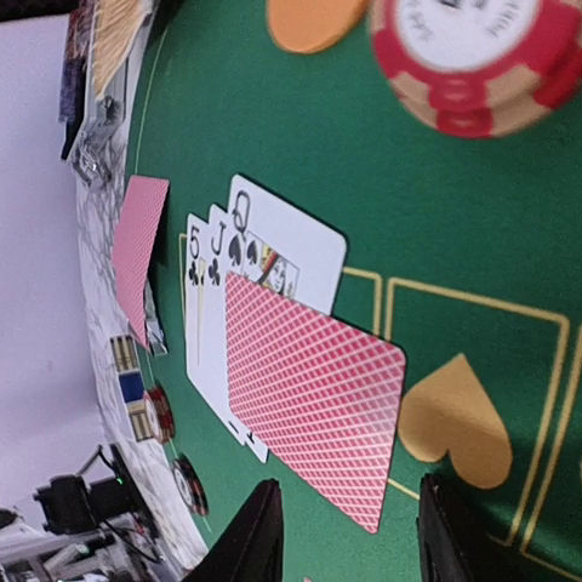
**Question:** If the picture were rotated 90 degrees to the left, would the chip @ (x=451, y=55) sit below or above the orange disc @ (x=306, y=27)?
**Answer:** above

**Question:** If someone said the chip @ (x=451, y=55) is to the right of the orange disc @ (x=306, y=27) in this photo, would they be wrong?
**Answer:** no

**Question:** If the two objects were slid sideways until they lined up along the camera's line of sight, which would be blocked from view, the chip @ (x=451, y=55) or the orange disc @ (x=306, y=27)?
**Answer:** the orange disc

